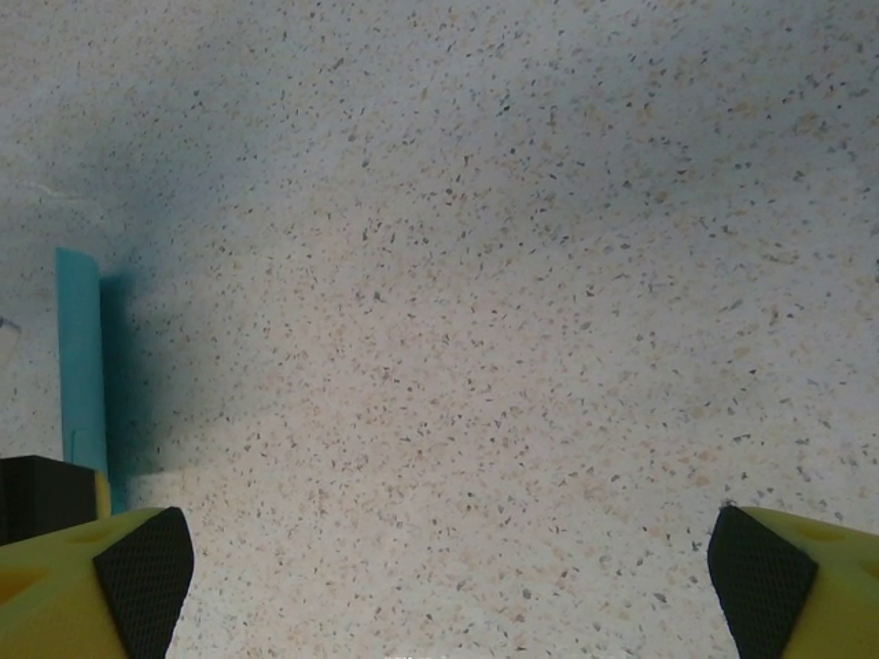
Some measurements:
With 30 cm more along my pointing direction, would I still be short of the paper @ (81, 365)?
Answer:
No
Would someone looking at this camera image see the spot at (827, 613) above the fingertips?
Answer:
No
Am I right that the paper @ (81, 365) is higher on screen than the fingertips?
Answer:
Yes
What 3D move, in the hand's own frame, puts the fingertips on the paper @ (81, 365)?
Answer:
20.6 cm left, 7.7 cm down, 19.4 cm forward
